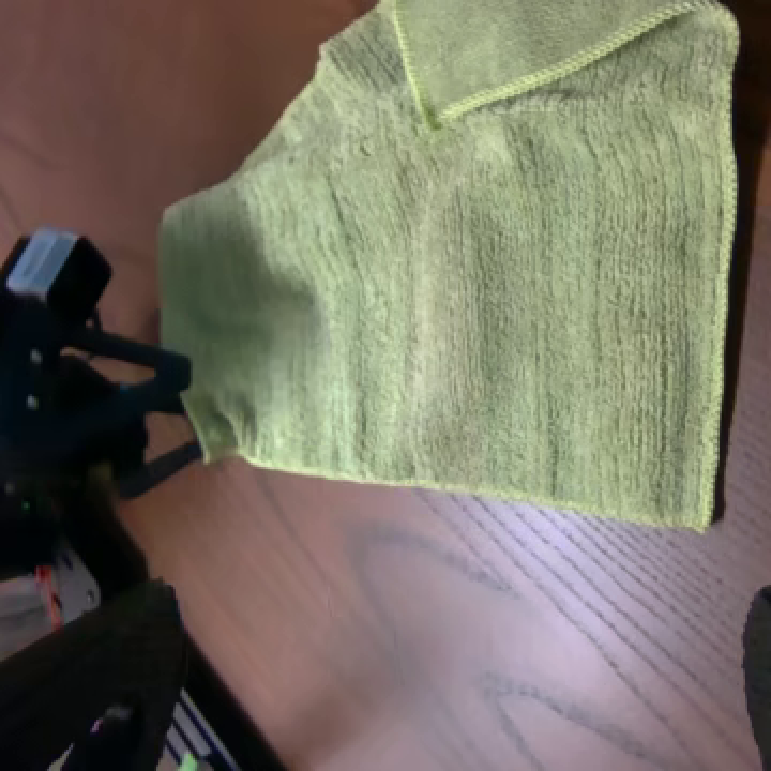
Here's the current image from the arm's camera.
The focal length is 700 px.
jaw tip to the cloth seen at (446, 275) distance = 0.214 m
